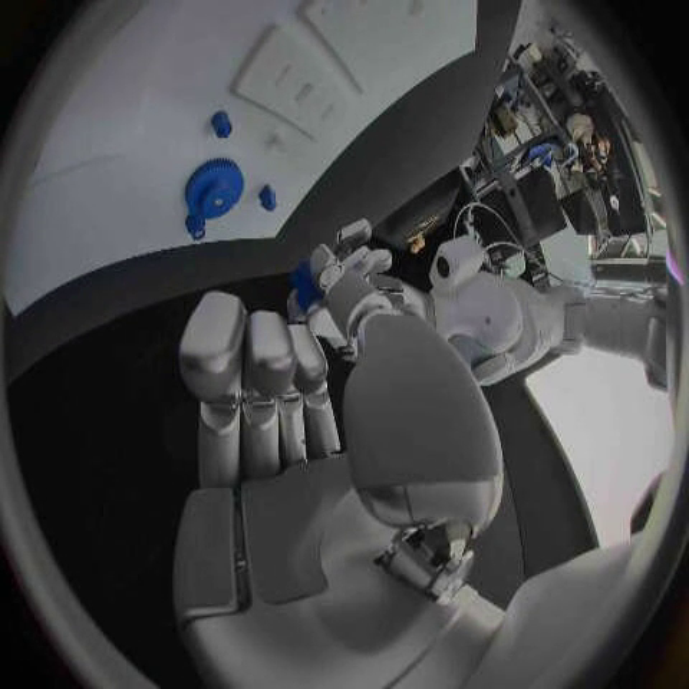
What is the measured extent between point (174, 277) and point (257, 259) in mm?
168

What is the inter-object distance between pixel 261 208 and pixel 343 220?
0.257 metres

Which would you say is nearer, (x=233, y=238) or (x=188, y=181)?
(x=188, y=181)

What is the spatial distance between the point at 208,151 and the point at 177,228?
8.3 cm

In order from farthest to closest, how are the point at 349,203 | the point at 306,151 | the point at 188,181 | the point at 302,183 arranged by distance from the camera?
the point at 349,203
the point at 302,183
the point at 306,151
the point at 188,181

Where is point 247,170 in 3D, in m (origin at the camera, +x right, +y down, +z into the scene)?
(-0.096, -0.147, 0.159)

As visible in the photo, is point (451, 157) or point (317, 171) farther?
point (451, 157)

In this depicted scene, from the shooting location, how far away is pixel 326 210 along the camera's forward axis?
1.148 ft

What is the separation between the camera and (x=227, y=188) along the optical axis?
14.6 cm

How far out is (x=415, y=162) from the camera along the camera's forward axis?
333 mm

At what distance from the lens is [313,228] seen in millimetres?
390

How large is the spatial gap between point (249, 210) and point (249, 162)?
6.8 centimetres

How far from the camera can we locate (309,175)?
22.6cm

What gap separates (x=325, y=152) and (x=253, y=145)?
0.326ft

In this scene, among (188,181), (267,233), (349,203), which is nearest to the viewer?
(188,181)

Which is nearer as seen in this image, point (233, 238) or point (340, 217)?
point (233, 238)

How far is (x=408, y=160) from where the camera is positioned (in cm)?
31.1

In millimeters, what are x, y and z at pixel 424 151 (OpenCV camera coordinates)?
(176, -319, 301)

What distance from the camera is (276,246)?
0.359 m

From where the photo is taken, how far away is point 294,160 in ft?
0.609

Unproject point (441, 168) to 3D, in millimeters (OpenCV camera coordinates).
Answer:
(281, -385, 402)

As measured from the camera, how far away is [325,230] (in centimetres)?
43.1

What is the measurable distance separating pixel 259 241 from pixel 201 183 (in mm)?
184
